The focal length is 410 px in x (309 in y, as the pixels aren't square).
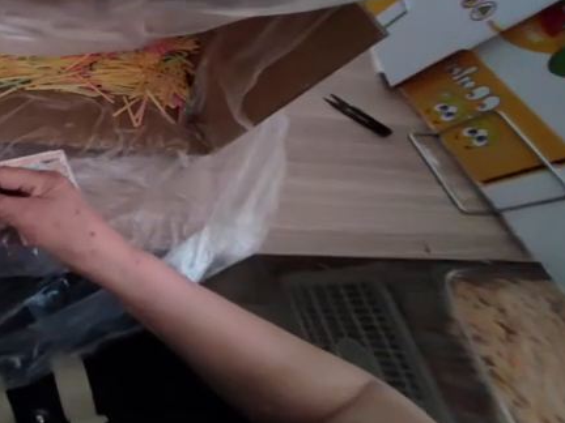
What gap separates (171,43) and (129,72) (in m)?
0.07

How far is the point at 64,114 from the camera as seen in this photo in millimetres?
387

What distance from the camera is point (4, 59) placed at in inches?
14.51

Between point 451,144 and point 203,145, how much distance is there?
0.41 metres

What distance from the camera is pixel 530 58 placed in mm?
651

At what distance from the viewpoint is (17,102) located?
351 mm

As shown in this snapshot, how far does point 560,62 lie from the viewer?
2.059ft

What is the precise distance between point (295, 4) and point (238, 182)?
0.25 meters

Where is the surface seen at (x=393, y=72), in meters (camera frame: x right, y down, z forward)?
(0.173, -0.290, 0.747)

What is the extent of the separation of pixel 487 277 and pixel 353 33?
2.865 feet

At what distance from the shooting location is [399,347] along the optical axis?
108.2cm

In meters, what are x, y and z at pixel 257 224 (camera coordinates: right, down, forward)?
(-0.023, 0.019, 0.458)

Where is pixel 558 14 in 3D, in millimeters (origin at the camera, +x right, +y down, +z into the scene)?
(304, -312, 617)

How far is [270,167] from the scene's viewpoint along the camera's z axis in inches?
18.23

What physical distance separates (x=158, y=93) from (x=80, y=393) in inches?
15.12

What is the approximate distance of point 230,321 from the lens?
32.5 centimetres

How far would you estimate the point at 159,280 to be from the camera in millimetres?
300
